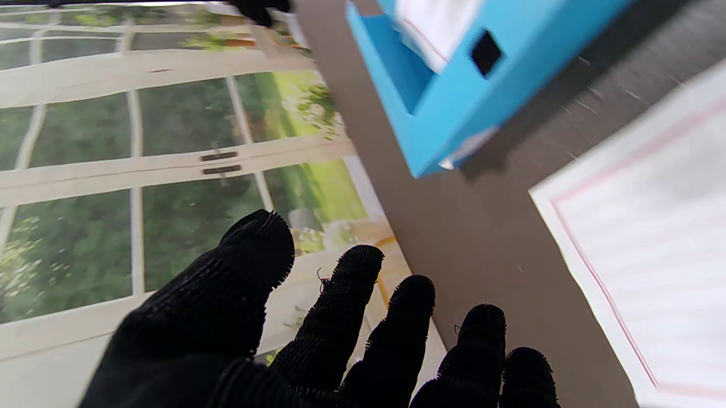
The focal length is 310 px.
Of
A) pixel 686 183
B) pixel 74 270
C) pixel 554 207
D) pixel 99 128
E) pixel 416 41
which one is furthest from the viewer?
pixel 99 128

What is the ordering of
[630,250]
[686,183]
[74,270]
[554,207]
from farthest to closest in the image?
[74,270] > [554,207] > [630,250] > [686,183]

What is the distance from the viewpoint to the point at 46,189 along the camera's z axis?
478mm

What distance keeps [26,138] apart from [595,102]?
77.9cm

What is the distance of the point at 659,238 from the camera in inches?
7.27

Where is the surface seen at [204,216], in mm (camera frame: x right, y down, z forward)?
(-252, -1, 519)

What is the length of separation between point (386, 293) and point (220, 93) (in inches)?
21.40

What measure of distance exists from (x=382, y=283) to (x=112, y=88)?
648mm

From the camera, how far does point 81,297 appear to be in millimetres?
418

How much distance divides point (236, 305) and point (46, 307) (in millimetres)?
517

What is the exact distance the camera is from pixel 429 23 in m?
0.32

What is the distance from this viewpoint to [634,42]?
0.17m

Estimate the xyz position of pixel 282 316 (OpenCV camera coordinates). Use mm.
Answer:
(-108, 148, 461)

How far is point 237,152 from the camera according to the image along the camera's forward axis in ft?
1.97

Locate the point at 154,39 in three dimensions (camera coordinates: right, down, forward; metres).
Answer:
(-0.462, -0.410, 0.709)

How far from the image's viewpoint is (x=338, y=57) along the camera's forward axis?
0.62 metres

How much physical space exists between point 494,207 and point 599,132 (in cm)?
12.4

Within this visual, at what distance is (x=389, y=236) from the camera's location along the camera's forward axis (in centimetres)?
57.3

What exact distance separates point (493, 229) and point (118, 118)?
26.38 inches

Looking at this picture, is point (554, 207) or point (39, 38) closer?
point (554, 207)

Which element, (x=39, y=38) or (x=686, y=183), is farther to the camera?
(x=39, y=38)

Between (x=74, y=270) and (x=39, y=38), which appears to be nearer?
(x=74, y=270)

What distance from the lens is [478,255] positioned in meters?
0.36
